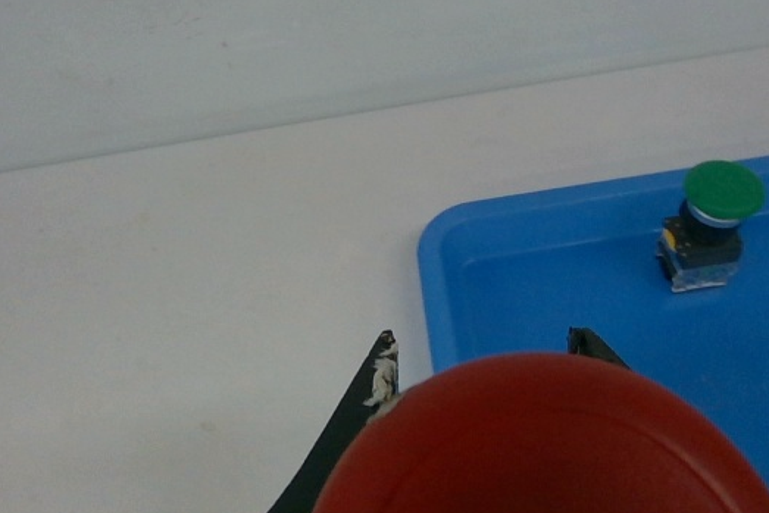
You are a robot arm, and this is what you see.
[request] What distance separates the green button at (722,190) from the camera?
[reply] 299 millimeters
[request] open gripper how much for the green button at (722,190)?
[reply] 38 millimeters
